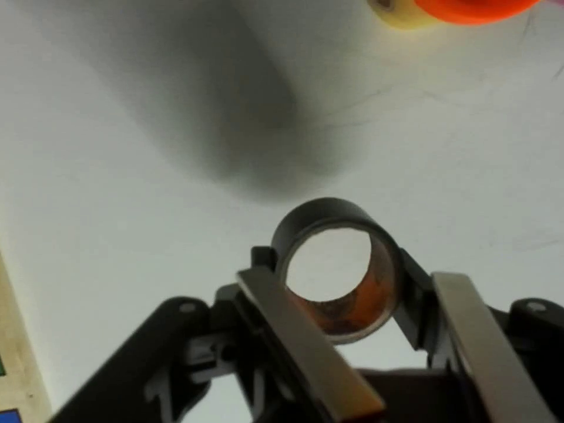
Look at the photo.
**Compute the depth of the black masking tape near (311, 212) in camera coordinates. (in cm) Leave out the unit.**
15.4

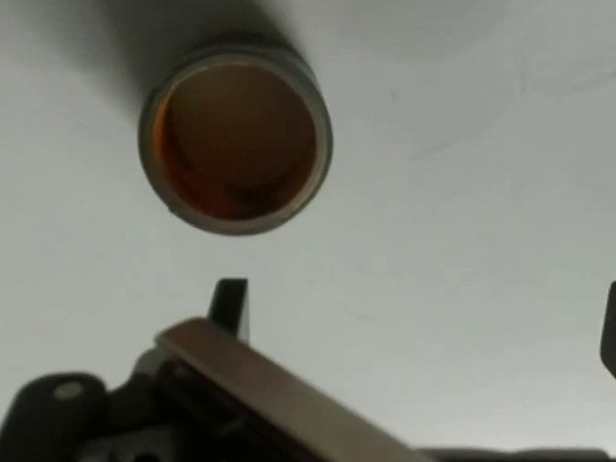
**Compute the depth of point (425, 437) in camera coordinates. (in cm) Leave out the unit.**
22.2

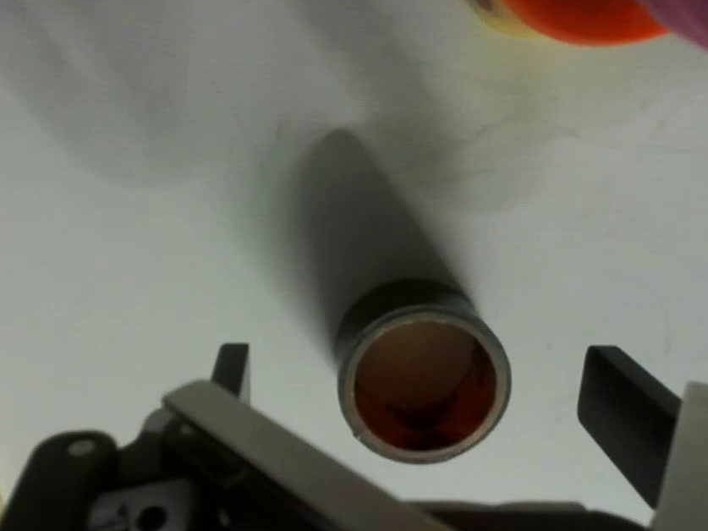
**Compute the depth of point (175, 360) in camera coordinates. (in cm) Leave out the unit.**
18.8

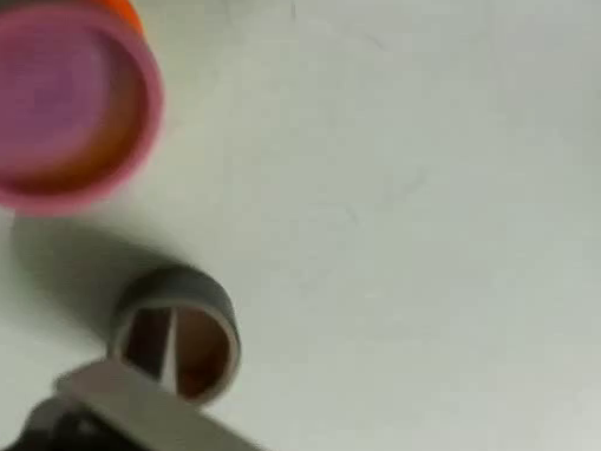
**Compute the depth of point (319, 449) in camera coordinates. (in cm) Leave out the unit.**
34.3

